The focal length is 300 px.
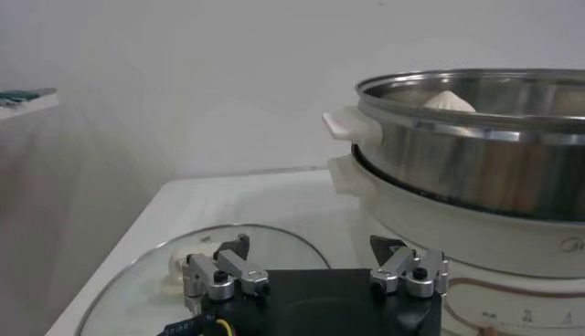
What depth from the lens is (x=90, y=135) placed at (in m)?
0.630

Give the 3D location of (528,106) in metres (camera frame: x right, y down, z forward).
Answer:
(0.314, -0.087, 0.399)

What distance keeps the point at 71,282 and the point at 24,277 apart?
11.3 cm

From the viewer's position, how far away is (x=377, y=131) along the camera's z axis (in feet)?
0.896

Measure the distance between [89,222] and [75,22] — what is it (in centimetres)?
44.0

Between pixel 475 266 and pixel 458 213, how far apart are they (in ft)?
0.184

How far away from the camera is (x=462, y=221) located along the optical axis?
237mm

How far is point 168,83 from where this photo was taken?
0.595m

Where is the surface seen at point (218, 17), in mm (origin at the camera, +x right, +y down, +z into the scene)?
(-143, -282, 551)

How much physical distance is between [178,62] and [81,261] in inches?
22.61

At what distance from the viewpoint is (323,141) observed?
0.658 meters

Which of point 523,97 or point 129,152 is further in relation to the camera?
point 129,152

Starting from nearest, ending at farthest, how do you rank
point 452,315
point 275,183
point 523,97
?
1. point 452,315
2. point 523,97
3. point 275,183

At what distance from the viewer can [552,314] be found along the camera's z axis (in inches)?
9.33

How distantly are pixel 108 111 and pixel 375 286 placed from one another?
0.650 meters

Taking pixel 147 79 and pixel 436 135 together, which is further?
pixel 147 79

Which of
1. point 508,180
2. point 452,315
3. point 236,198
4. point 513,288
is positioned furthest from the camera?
point 236,198

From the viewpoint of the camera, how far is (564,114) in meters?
0.377

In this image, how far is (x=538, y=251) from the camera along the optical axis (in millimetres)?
224

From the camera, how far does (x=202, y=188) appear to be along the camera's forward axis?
61.6cm

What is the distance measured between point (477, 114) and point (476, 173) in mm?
44

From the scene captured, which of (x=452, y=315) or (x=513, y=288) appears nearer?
(x=513, y=288)

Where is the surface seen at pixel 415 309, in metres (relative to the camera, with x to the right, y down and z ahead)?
(0.058, 0.067, 0.143)
